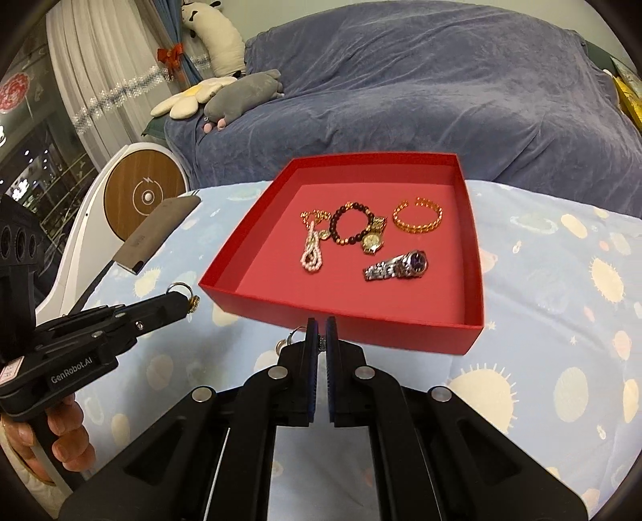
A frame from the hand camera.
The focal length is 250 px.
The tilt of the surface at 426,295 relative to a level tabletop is 1 degree.
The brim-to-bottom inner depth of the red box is 4.6 cm.
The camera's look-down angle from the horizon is 46 degrees.
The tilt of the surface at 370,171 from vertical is 4 degrees.
